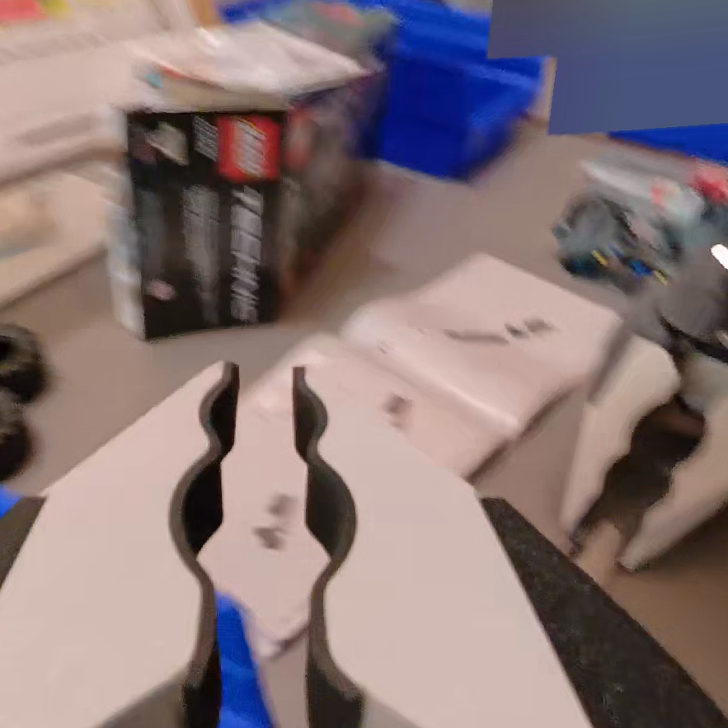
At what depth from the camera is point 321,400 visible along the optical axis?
4.78 inches

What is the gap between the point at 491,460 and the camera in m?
0.383

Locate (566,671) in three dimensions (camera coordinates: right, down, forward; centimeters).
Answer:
(2.1, 3.4, 7.2)

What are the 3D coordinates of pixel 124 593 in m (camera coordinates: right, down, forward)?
(-0.029, 0.028, 0.074)

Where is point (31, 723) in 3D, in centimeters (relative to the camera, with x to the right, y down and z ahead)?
(-3.3, 3.6, 5.8)

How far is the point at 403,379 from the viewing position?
416 mm

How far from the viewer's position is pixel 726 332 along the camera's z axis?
343 mm

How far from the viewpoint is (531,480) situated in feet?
1.231

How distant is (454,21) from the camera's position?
0.815 m

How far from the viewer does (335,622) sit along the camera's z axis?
0.243 ft

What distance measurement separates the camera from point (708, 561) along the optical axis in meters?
0.348

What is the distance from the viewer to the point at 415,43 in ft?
2.769
